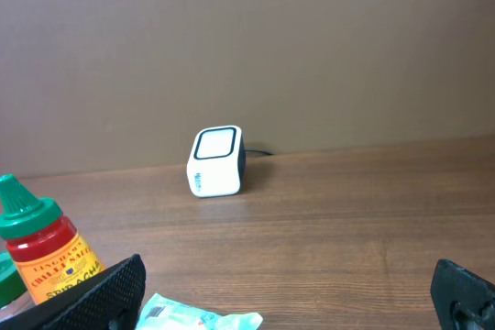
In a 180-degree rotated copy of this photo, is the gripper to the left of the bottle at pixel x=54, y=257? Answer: Yes
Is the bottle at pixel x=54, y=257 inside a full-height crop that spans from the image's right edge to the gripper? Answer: No
